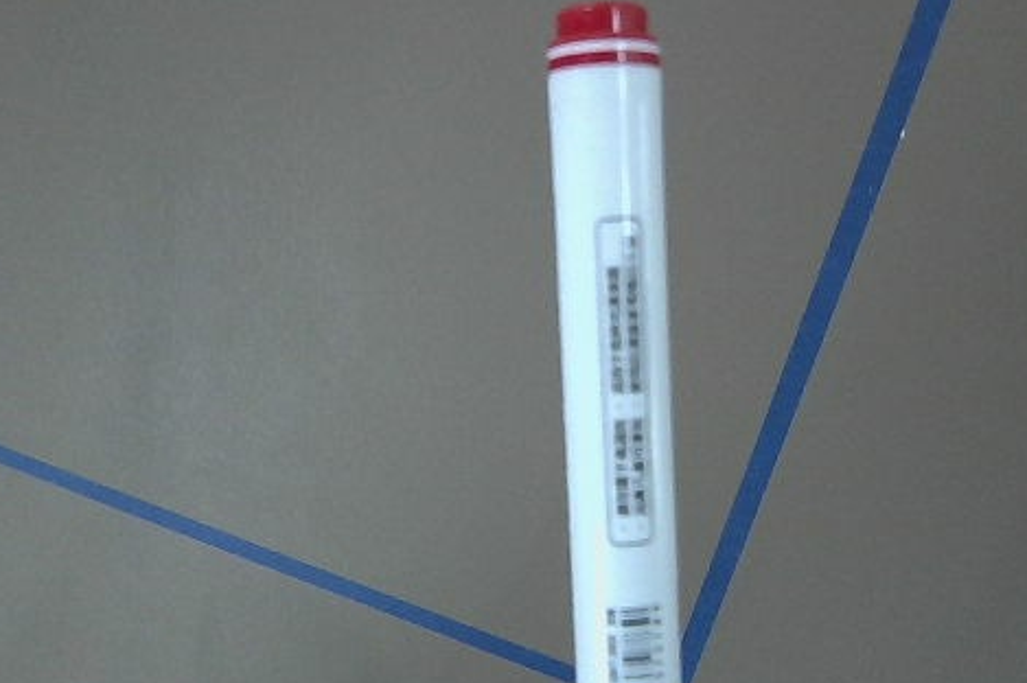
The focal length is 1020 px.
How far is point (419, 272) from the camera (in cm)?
41.2
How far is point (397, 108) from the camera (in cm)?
39.3
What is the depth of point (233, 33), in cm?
39.9
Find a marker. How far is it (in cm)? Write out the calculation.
Location: (607, 73)
Edges: (566, 410), (668, 407)
Size in the image = √((668 - 566)² + (410 - 407)²) = 102 px
True size ≈ 1.3 cm
Distance from the camera = focal length · true size / size in the image = 1020 · 1.3 / 102 = 13.0 cm
